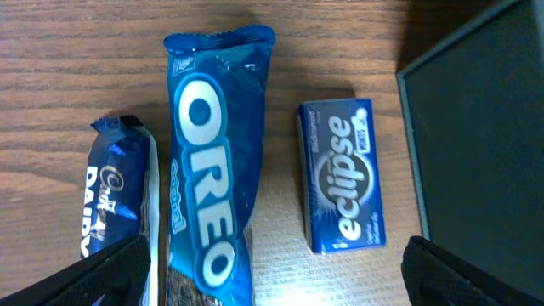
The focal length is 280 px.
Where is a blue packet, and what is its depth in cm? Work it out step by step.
Pixel: (218, 62)
Edge pixels: (171, 165), (261, 165)
Size in pixels = 261 − 171 = 90 px
Physical size ≈ 4.0 cm
Depth = focal length × physical size ÷ size in pixels = 280 × 4.0 ÷ 90 = 12.4 cm
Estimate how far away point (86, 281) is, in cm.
6.6
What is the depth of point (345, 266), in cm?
15.8
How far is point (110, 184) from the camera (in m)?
0.125
